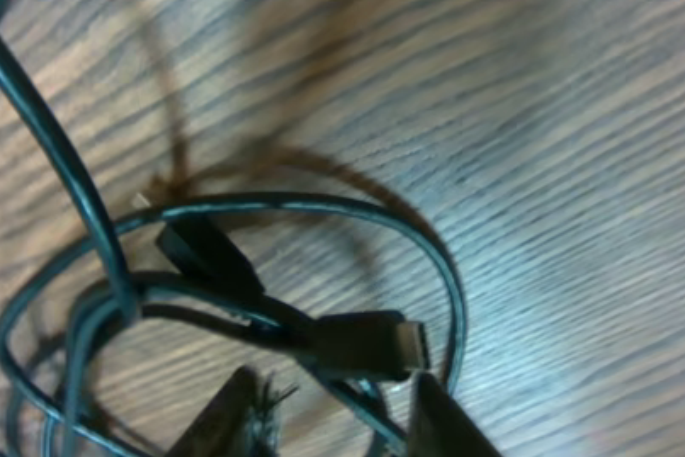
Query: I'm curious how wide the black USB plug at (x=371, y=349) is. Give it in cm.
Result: That'd be about 1.2 cm.
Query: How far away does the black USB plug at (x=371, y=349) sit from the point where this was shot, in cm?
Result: I'd say 9.5 cm.
